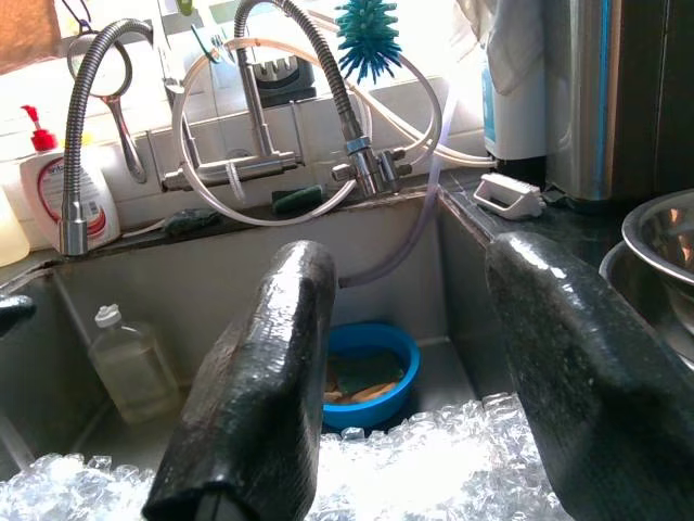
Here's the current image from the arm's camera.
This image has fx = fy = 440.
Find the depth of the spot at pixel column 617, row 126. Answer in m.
It's about 0.312 metres away.

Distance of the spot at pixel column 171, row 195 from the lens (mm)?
Maybe 583 millimetres.

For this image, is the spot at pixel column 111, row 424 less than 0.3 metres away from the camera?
no

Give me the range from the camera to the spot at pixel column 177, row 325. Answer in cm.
It's roughly 57.9 centimetres from the lens.

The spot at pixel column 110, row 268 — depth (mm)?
The camera is 551 millimetres from the spot at pixel column 110, row 268.

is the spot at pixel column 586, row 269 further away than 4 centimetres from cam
yes

